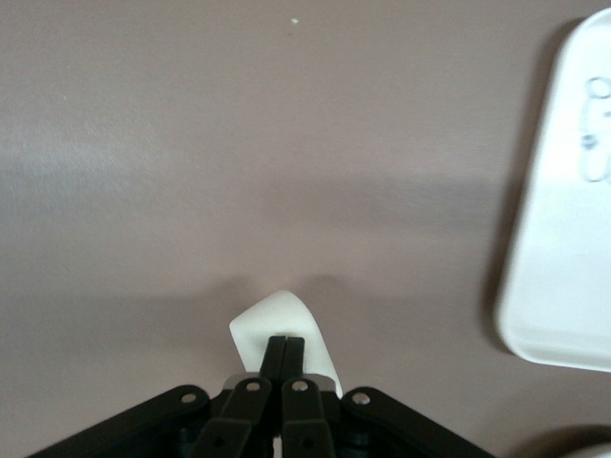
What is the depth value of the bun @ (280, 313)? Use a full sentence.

The distance between the lens and the bun @ (280, 313) is 17.4cm.

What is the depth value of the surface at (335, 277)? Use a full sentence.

The distance between the lens and the surface at (335, 277) is 22.6cm.

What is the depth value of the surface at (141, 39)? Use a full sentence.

The distance between the lens and the surface at (141, 39) is 19.8cm.

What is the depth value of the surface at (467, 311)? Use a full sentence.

The distance between the lens and the surface at (467, 311) is 23.8cm.

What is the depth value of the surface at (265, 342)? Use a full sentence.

The distance between the lens and the surface at (265, 342) is 16.7cm.

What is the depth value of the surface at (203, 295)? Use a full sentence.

The distance between the lens and the surface at (203, 295) is 21.9cm.

